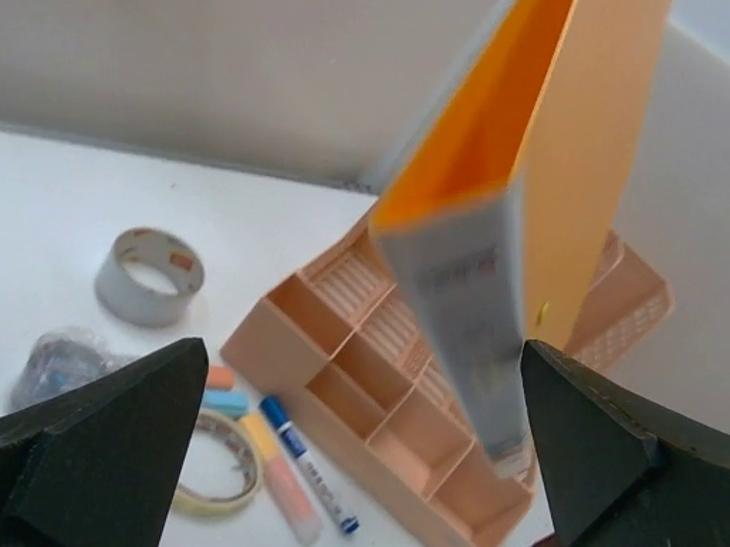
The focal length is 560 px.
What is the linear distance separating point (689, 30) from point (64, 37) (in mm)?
734

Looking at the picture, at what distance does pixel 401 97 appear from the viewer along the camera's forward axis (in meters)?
0.913

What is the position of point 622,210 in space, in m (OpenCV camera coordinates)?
(0.355, -0.086, 0.756)

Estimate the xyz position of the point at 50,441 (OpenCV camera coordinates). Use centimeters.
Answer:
(-4.6, 2.5, 8.2)

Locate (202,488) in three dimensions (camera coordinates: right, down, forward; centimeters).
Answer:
(-12.9, 17.0, 44.2)

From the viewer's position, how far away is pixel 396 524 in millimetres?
532

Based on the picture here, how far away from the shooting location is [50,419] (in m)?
0.090

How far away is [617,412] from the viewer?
9.1 centimetres

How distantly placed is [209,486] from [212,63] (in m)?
0.492

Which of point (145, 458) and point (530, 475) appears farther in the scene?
point (530, 475)

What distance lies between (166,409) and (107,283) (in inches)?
16.16

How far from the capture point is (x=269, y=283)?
65.2 centimetres

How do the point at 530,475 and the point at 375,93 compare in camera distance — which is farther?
the point at 375,93

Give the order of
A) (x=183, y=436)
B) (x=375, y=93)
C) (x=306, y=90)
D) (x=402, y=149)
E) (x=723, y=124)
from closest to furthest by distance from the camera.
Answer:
(x=183, y=436) → (x=723, y=124) → (x=306, y=90) → (x=375, y=93) → (x=402, y=149)

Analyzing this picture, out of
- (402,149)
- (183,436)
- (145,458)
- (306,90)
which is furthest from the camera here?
(402,149)

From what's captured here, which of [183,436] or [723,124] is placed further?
[723,124]

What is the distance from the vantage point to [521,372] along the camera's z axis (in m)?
0.146

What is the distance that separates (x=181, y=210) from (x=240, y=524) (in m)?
0.356

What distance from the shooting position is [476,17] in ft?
2.821

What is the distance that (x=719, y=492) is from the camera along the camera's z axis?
6.0cm

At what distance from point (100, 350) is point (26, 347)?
5.2cm

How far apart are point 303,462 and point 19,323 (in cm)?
26.0

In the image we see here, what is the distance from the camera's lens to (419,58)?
2.841ft
